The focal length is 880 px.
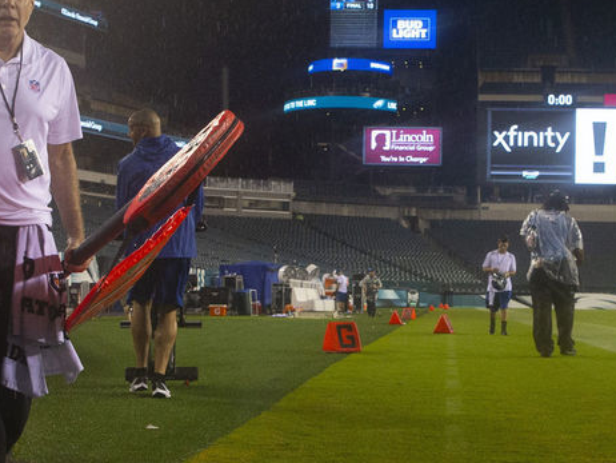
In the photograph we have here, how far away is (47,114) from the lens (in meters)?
3.46

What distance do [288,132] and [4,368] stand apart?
59573 millimetres

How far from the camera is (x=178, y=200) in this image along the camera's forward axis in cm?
320

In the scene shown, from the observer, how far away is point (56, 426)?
5.34 meters

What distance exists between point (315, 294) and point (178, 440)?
27545 mm

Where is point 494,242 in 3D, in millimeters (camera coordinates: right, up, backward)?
(11548, -664, -54630)

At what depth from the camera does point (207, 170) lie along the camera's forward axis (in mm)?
3272

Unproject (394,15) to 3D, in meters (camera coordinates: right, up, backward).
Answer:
(5.57, 13.97, -57.29)

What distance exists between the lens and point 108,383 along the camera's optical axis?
7831 millimetres

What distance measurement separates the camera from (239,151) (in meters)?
64.4

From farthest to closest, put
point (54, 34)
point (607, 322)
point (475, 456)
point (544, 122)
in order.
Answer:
point (54, 34)
point (544, 122)
point (607, 322)
point (475, 456)

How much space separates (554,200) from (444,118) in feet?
160

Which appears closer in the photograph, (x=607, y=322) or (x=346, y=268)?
(x=607, y=322)

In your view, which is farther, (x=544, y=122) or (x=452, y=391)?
(x=544, y=122)

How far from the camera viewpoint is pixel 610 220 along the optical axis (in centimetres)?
5700

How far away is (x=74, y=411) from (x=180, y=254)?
1.31 metres

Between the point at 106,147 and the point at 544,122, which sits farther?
the point at 106,147

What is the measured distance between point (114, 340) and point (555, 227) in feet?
23.1

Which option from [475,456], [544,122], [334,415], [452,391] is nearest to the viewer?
[475,456]

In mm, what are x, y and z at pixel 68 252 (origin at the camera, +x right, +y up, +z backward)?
(-937, -84, -3457)

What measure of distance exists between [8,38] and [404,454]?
2842mm

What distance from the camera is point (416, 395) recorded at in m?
7.35

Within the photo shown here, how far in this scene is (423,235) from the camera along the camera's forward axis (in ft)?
190
